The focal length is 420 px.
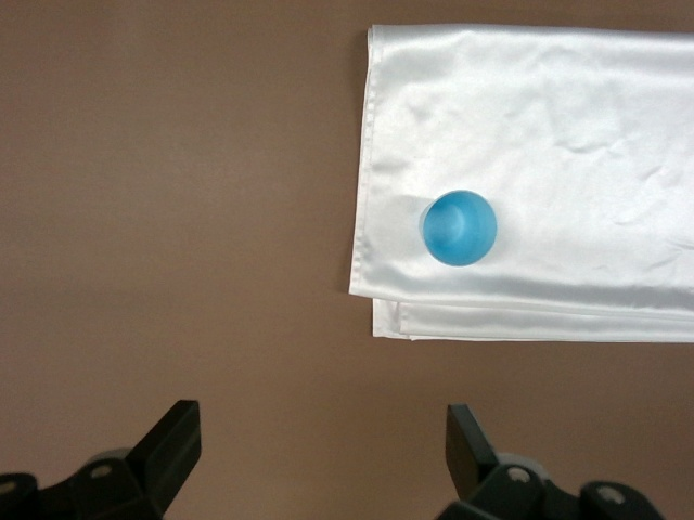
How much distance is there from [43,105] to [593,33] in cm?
63.2

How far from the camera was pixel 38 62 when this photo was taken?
47.8 centimetres

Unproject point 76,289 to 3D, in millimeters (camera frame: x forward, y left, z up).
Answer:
(511, 336, -31)

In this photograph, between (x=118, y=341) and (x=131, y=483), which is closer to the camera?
(x=131, y=483)

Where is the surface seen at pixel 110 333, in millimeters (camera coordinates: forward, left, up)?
(518, 298, -85)

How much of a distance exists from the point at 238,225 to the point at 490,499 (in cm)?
45.1

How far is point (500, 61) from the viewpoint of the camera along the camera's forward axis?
0.471 m

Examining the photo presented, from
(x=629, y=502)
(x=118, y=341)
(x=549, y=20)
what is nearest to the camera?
(x=629, y=502)

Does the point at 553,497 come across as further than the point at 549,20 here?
No

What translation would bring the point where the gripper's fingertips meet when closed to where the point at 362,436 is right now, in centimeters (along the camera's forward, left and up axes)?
(37.1, -2.6, -15.7)

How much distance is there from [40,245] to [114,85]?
0.212 meters

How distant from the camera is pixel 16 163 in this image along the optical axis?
492 millimetres

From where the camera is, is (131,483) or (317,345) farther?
(317,345)

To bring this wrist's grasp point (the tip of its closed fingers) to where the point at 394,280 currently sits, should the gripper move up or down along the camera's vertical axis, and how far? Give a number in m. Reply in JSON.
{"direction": "up", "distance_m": 0.044}

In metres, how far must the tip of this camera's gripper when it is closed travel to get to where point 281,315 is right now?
0.359

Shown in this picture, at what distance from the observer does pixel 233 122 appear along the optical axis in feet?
1.600

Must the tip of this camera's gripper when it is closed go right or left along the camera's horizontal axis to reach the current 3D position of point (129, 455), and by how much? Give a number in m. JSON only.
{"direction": "left", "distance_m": 0.051}

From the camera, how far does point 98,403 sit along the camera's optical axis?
52.9 centimetres

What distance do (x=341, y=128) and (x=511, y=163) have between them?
20.3 cm

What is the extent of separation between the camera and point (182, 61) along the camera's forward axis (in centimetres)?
47.9

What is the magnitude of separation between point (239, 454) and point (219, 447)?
26mm

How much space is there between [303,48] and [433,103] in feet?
0.530

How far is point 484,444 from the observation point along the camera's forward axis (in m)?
0.121

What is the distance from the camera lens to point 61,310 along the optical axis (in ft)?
1.686

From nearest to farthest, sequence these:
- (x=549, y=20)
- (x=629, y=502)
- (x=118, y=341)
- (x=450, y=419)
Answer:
1. (x=629, y=502)
2. (x=450, y=419)
3. (x=549, y=20)
4. (x=118, y=341)

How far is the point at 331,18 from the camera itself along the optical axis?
18.64 inches

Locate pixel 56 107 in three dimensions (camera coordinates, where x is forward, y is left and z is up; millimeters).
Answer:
(484, 341, 183)
